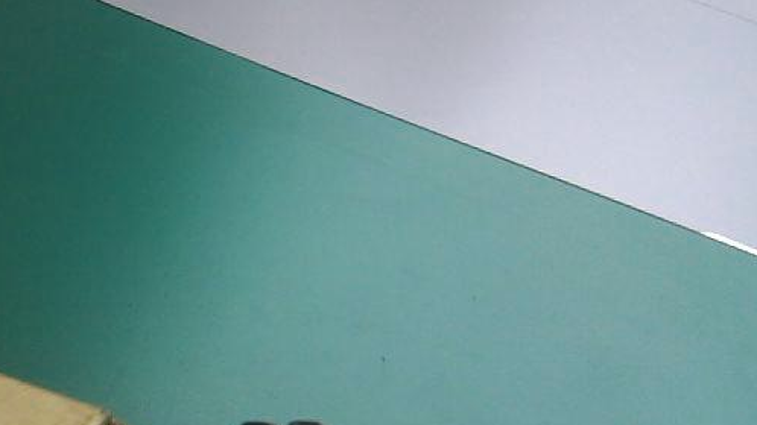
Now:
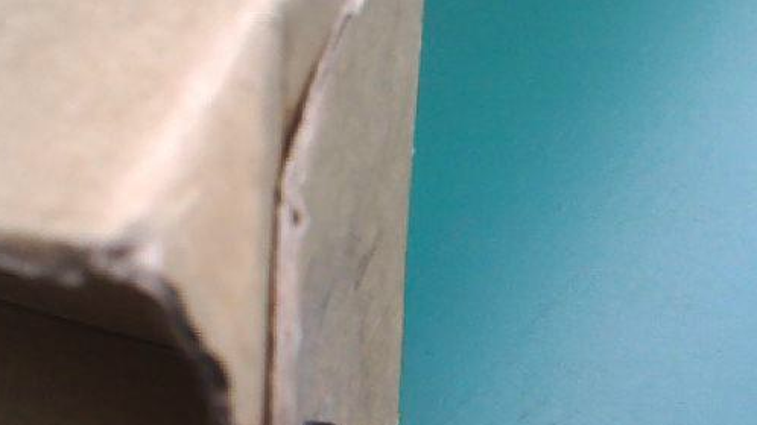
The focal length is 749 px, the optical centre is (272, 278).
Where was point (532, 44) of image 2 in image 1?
[119, 195]
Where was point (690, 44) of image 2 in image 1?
[210, 196]
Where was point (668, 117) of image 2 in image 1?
[195, 249]
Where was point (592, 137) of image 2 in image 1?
[153, 264]
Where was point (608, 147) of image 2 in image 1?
[162, 271]
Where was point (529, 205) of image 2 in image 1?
[118, 314]
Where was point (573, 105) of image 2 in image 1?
[143, 241]
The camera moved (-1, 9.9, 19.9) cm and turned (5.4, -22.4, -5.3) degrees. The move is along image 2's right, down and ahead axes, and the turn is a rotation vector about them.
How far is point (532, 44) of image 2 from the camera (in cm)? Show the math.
Match in image 1: (119, 195)
Lens distortion: small
Corrected for the turn = (119, 195) rotated by (-5.4, 22.4, 5.3) degrees = (420, 267)
Parallax in y = 267 − 44 = 223 px
Pixels from centre = 267 − 278 = -11 px
Depth = (focal length × move down − pixels from centre × move ahead) ÷ parallax = (749 × 9.9 − (-11) × 19.9) ÷ 223 = (7415.1 − (-218.9)) ÷ 223 = 7634 ÷ 223 = 34.2 cm
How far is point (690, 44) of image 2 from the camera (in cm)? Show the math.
Match in image 1: (210, 196)
Lens distortion: small
Corrected for the turn = (210, 196) rotated by (-5.4, 22.4, 5.3) degrees = (515, 274)
Parallax in y = 274 − 44 = 230 px
Pixels from centre = 274 − 278 = -4 px
Depth = (focal length × move down − pixels from centre × move ahead) ÷ parallax = (749 × 9.9 − (-4) × 19.9) ÷ 230 = (7415.1 − (-79.6)) ÷ 230 = 7494.7 ÷ 230 = 32.6 cm
